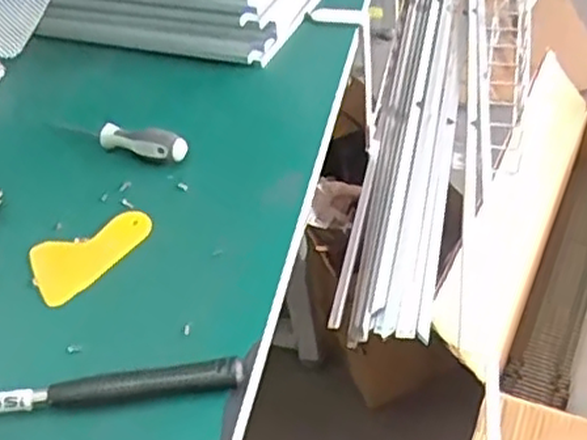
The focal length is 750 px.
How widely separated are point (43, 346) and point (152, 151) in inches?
7.86

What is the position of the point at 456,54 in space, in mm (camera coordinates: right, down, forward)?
(237, -241, 1082)

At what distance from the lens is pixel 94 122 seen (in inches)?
28.54

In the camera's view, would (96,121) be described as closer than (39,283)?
No

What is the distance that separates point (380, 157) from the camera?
0.955 meters

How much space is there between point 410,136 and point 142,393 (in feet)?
1.887

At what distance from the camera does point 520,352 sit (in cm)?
110.4

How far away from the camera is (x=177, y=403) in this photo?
0.518m

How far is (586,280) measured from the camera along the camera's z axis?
46.53 inches

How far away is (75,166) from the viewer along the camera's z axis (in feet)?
2.278

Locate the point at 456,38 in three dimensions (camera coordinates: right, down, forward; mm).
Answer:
(244, -271, 1111)

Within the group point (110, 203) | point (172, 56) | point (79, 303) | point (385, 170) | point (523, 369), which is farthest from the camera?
point (523, 369)

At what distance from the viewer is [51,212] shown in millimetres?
663

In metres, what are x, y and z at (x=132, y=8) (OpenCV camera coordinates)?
(-0.163, -0.215, 0.769)

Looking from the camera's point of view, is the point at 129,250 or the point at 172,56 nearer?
the point at 129,250

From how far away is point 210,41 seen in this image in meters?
0.780

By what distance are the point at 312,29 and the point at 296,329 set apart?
64.0 centimetres

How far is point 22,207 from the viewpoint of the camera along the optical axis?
0.670 metres

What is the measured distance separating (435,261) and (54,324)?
44.6 centimetres

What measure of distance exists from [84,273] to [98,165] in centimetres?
12.2

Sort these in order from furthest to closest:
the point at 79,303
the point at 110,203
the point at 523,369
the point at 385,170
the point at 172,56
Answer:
1. the point at 523,369
2. the point at 385,170
3. the point at 172,56
4. the point at 110,203
5. the point at 79,303

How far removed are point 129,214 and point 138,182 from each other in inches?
1.48

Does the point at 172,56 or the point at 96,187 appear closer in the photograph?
the point at 96,187
